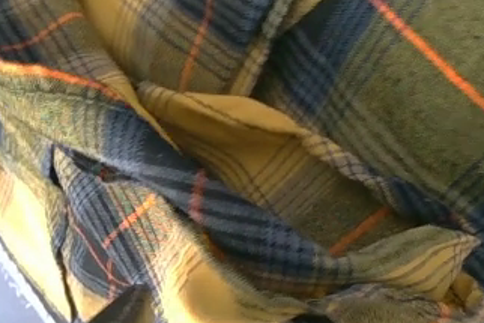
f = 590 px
Would lining up on the plaid mean heading right? Yes or no?

yes

How deep is the plaid relative to the fingertips, in the gripper's pointing direction?

about 4.6 cm

